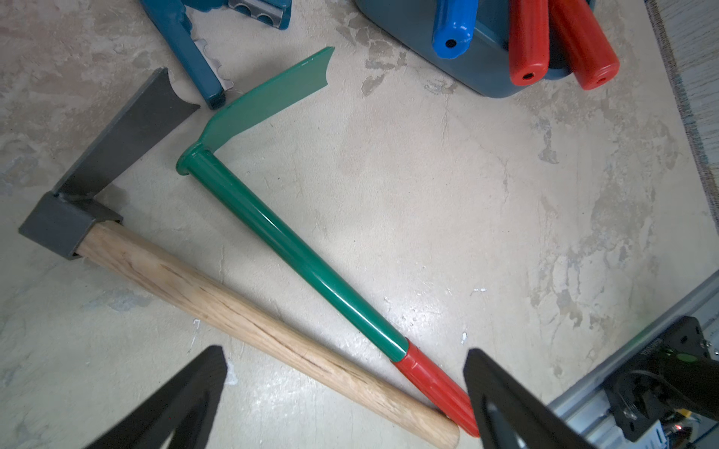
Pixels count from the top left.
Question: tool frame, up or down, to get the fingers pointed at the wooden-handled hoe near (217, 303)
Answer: down

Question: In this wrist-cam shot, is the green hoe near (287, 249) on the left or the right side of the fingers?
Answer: left

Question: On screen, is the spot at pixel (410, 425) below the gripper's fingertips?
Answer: yes

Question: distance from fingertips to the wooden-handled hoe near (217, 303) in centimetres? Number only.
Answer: 12.5

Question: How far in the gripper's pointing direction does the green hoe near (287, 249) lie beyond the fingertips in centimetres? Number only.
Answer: 10.5

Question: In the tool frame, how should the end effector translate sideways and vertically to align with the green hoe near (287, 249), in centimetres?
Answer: left: 4.8, then down: 2.2

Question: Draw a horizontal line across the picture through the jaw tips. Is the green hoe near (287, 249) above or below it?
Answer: above

